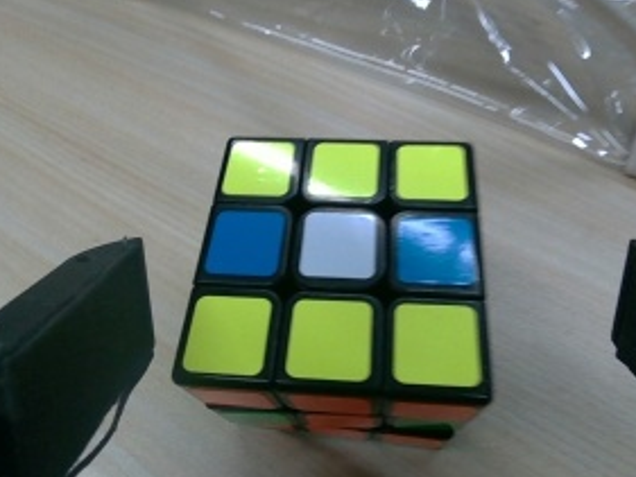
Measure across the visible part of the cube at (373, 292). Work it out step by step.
Physical span ≈ 5.1 cm
Endpoints: (192, 289), (482, 295)
Span in pixels = √((482 − 192)² + (295 − 289)²) = 290 px
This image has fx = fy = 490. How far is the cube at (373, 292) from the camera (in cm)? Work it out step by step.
Depth = focal length × physical span / span in pixels = 490 × 5.1 / 290 = 8.6 cm
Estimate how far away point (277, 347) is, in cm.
8.7
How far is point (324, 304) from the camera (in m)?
0.090
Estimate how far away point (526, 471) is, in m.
0.124
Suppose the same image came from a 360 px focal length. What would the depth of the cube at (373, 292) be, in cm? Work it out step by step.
Depth = focal length × physical span / span in pixels = 360 × 5.1 / 290 = 6.3 cm
